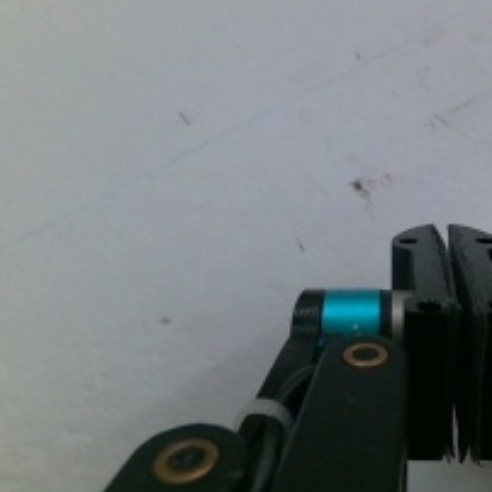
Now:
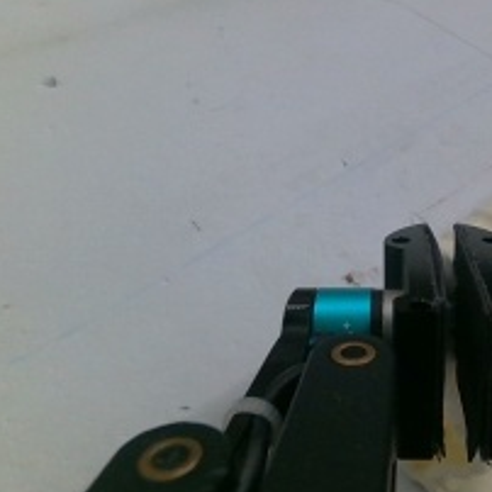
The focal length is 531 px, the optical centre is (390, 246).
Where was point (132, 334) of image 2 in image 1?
[108, 237]
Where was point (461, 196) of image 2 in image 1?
[491, 99]
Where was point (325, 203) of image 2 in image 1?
[333, 99]
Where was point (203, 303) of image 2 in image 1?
[190, 205]
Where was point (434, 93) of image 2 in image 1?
out of view
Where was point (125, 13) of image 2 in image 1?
out of view
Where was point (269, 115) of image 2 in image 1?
out of view
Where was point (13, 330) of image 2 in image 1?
out of view
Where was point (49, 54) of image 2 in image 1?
out of view
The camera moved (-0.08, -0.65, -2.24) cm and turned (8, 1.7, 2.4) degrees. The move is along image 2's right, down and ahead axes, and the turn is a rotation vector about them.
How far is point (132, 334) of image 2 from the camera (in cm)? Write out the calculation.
In image 1: (108, 237)
Lens distortion: small
With the camera's turn undone = (108, 237) rotated by (-8, -1.7, -2.4) degrees = (86, 324)
Disparity in x = 86 − 132 = -46 px
Pixels from centre = 86 − 390 = -304 px
Depth = (focal length × move right − pixels from centre × move ahead) ÷ disparity = (531 × (-0.08) − (-304) × (-2.24)) ÷ (-46) = (-42.48 − 680.96) ÷ (-46) = -723.44 ÷ (-46) = 15.7 cm
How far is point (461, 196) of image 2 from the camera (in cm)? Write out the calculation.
In image 1: (491, 99)
Lens distortion: small
With the camera's turn undone = (491, 99) rotated by (-8, -1.7, -2.4) degrees = (468, 173)
Disparity in y = 173 − 196 = -23 px
Pixels from centre = 173 − 246 = -73 px
Depth = (focal length × move down − pixels from centre × move ahead) ÷ disparity = (531 × (-0.65) − (-73) × (-2.24)) ÷ (-23) = (-345.15 − 163.52) ÷ (-23) = -508.67 ÷ (-23) = 22.1 cm
